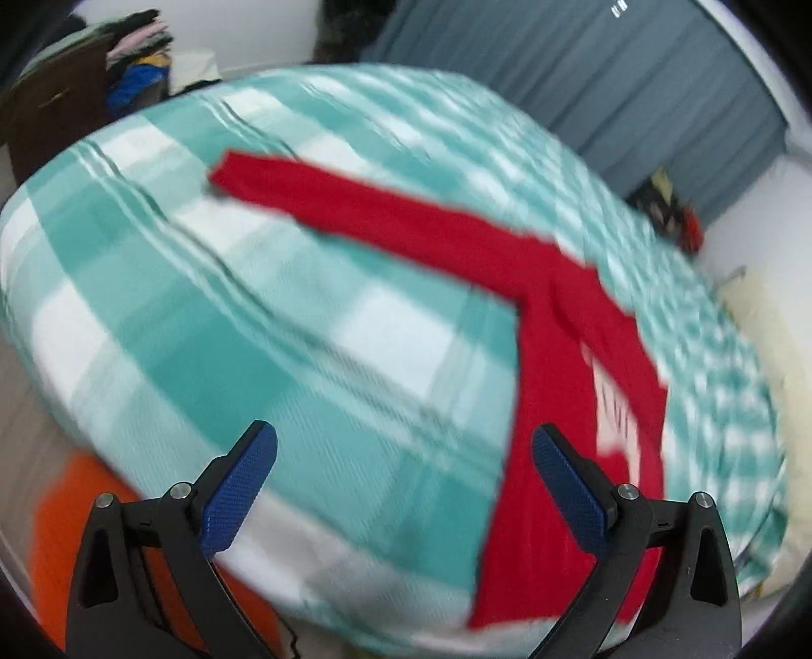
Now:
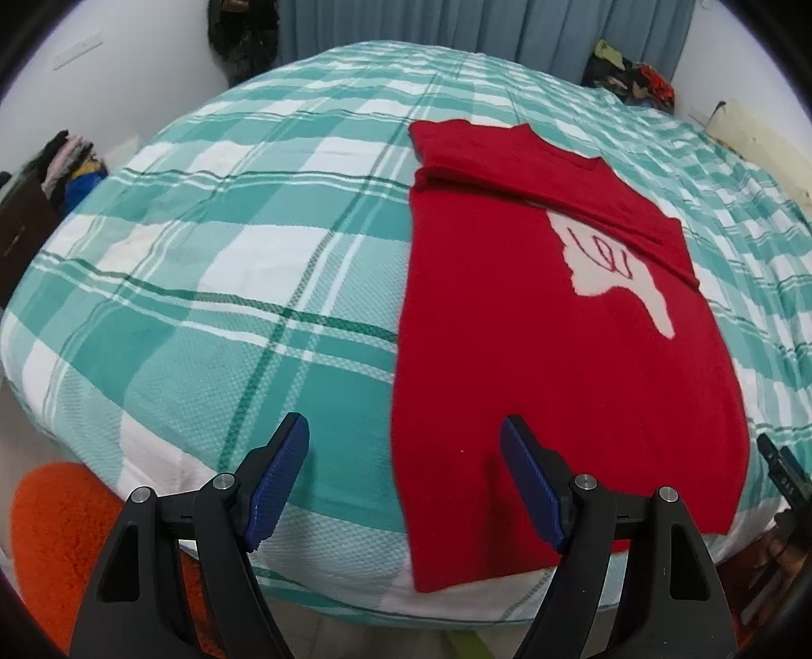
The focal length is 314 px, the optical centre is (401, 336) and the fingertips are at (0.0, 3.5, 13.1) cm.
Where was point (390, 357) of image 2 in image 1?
[497, 477]
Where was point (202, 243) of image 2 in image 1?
[325, 274]
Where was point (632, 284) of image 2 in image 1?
[626, 443]
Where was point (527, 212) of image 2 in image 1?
[582, 358]
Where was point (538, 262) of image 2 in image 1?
[584, 414]
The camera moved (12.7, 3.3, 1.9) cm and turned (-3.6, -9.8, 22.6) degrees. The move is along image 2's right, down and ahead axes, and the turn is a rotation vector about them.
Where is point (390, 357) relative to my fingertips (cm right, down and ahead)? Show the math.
Match in image 1: (497, 477)
Lens distortion: too large to triangulate
Depth ≈ 15.8 cm
Right of the camera = (x - centre x) * depth / focal length = (390 - 401) * 15.8 / 314 = -0.6 cm
Down from the camera = (y - centre y) * depth / focal length = (357 - 336) * 15.8 / 314 = 1.1 cm
From the fingertips = (right, down, depth) - fingertips = (-0.6, 1.1, 15.8) - (0.0, 3.5, 13.1) = (-0.6, -2.4, 2.7) cm
Between the fingers? no
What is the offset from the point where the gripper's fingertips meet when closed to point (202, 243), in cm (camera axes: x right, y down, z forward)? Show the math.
Match in image 1: (325, 274)
Lens distortion: too large to triangulate
Depth ≈ 20.7 cm
Right of the camera ≈ -15.9 cm
Down from the camera ≈ -7.4 cm
From the fingertips = (right, down, depth) - fingertips = (-15.9, -7.4, 20.7) - (0.0, 3.5, 13.1) = (-15.9, -10.9, 7.6) cm
Between the fingers? no
